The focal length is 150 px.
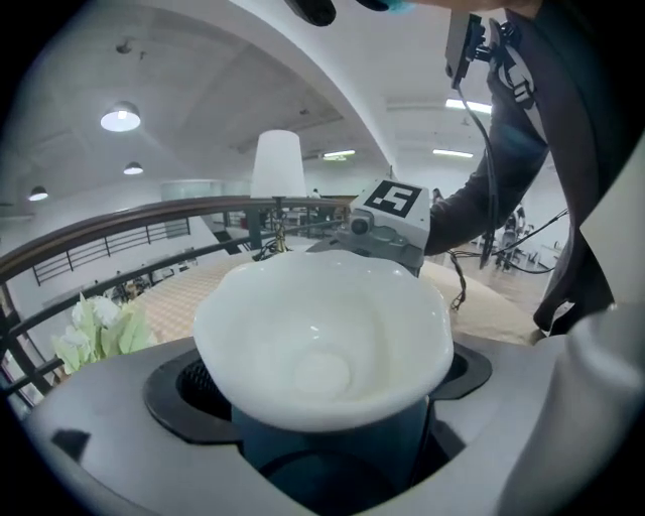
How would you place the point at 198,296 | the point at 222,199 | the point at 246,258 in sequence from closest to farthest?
the point at 198,296 < the point at 246,258 < the point at 222,199

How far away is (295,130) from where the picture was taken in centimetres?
363.7

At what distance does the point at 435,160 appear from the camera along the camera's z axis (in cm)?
376.6

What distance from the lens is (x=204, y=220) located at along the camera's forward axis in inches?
155.92

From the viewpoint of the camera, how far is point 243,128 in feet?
10.503

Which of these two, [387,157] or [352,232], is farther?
[387,157]

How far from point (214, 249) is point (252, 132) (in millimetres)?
4926

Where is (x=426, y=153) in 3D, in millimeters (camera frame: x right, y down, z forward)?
(3205, -3310, 3818)

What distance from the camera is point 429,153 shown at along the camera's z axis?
376.9cm

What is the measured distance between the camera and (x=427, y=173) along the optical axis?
4.074m

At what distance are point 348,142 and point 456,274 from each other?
5406 mm

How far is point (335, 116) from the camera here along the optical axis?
287.8 centimetres

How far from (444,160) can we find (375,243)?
19.273 feet

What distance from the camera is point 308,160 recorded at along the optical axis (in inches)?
220.94

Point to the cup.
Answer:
(324,343)

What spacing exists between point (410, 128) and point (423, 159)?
1.315m

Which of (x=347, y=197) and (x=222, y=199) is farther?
(x=347, y=197)

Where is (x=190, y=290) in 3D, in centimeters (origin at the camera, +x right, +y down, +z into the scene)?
(-32.5, 8.2, 29.0)
